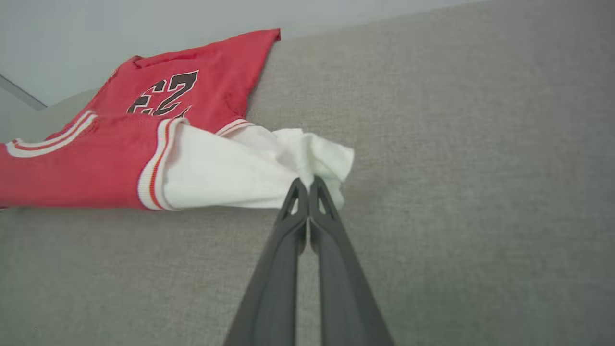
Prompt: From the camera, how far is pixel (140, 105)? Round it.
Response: ~0.29 m

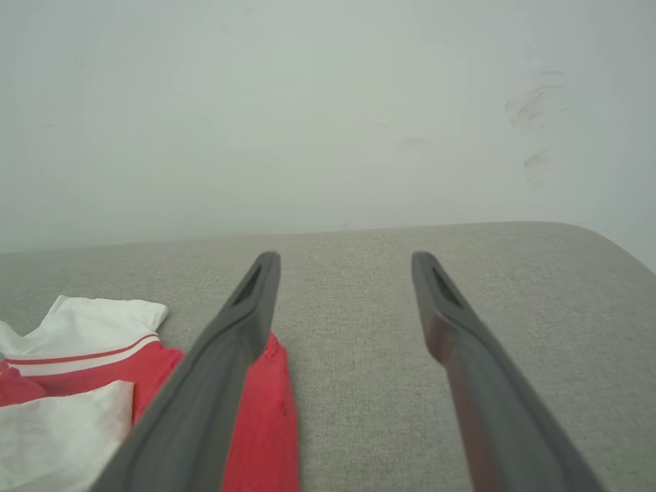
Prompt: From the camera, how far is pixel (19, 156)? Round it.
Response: ~0.63 m

